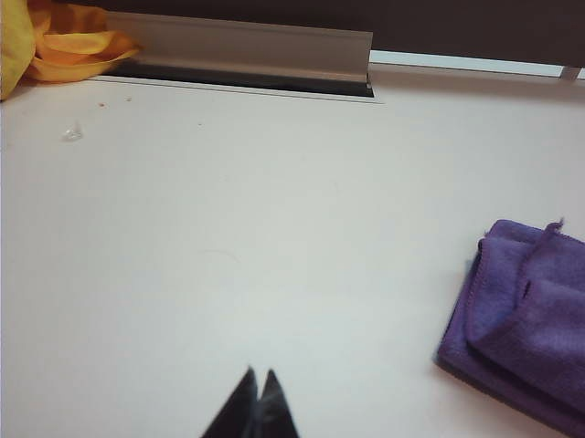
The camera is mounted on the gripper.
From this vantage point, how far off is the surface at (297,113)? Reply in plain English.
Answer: The camera is 477mm from the surface at (297,113).
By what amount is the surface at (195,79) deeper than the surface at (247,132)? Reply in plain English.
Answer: 103mm farther.
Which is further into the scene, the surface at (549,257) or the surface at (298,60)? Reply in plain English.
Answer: I'd go with the surface at (298,60).
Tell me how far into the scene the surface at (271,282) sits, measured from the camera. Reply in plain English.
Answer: The camera is 270mm from the surface at (271,282).
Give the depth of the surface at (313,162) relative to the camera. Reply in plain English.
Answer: Roughly 391mm from the viewpoint.
